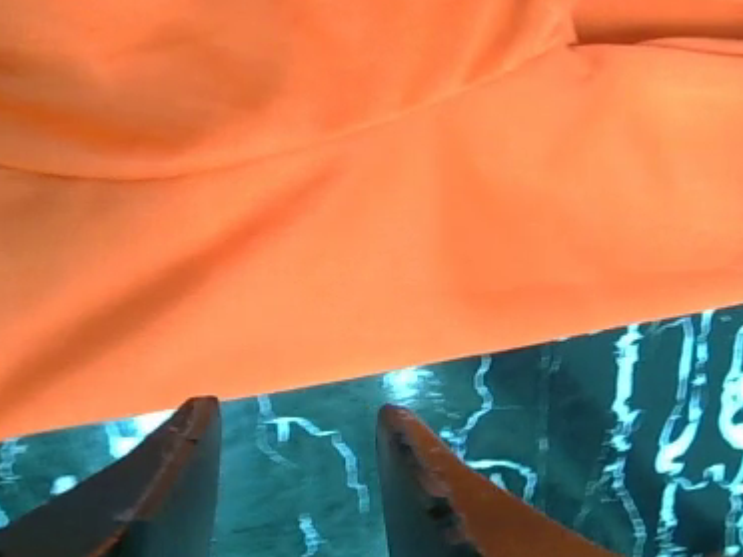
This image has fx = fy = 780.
With the camera turning rightward, would whatever is at the centre of the current view leave the shot earlier or later than the orange cloth at (228, 114)?
Answer: later
Pulling the orange cloth at (228, 114) toward the side edge of the photo it's farthest from: left or right?
Answer: right
